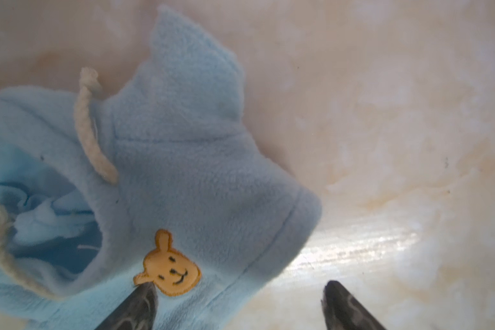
The orange bear-face emblem remains still. In the picture, must the light-blue fleece shirt at 192,157 travel down or up to get to it?
down
From the orange bear-face emblem, is the gripper toward the right or left edge of the image?
right
Is the light-blue fleece shirt at 192,157 located right or left of the gripper in the camera view?
left
